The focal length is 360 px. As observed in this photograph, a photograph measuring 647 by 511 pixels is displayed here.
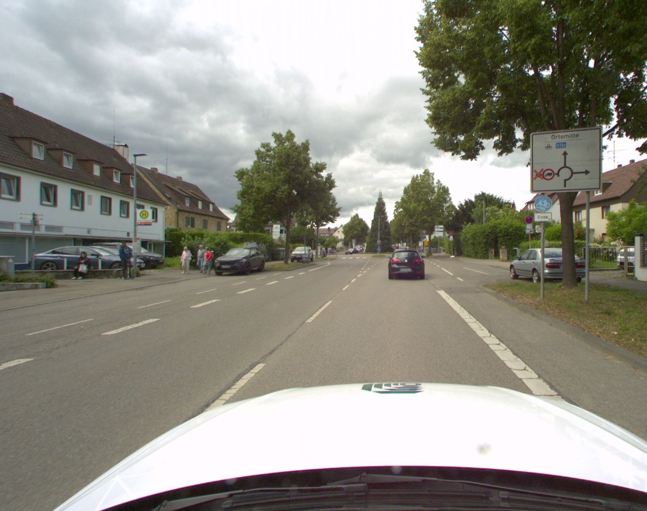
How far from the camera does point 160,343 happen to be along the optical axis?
6596mm

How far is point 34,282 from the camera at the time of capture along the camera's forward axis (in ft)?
51.5

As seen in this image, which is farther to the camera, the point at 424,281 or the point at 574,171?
the point at 424,281

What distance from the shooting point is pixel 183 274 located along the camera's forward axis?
2330cm

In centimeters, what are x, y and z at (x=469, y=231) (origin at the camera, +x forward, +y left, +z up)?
(3572, -1530, 246)

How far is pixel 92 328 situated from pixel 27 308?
4.93m

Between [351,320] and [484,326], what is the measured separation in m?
2.68

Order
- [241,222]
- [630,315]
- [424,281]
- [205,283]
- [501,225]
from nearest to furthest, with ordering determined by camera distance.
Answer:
[630,315] < [424,281] < [205,283] < [501,225] < [241,222]

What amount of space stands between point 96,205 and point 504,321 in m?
32.4

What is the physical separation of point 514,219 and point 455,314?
33.2m

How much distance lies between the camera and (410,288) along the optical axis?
12.9m

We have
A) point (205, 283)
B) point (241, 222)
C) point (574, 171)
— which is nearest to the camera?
point (574, 171)

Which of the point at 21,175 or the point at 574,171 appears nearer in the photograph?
the point at 574,171

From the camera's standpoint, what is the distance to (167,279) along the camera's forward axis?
65.0 ft

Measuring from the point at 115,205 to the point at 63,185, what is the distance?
5.82 m

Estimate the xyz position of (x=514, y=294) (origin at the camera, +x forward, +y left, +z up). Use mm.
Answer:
(9300, -5288, -1084)

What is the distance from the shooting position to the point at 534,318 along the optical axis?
688cm

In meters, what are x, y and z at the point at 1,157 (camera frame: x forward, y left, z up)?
(23.38, 17.25, 5.37)

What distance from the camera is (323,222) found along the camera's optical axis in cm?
4715

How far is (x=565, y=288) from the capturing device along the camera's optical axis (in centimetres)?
947

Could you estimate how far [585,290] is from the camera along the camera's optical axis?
8.93 m

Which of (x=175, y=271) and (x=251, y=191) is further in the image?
(x=251, y=191)

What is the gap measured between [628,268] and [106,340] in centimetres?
1661
